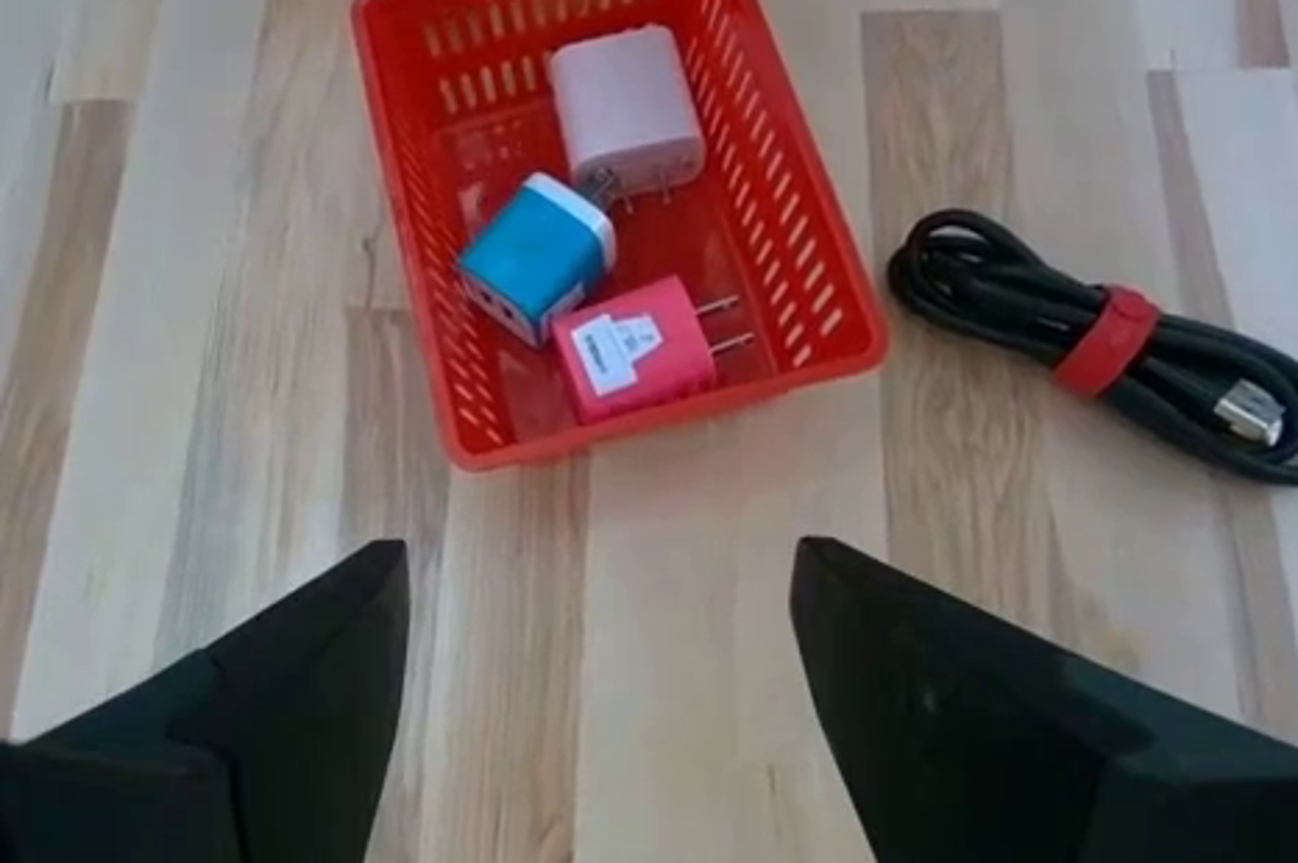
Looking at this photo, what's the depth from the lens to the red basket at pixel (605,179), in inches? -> 11.3 inches, roughly.
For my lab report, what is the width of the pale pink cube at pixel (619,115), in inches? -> Close to 1.7 inches.
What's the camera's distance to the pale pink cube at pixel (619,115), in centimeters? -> Approximately 28.6 centimeters.
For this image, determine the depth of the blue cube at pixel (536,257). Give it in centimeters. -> Maybe 27.2 centimeters.
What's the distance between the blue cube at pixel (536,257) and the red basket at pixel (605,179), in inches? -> roughly 1.5 inches
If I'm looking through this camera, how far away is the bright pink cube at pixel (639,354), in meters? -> That's 0.258 meters.
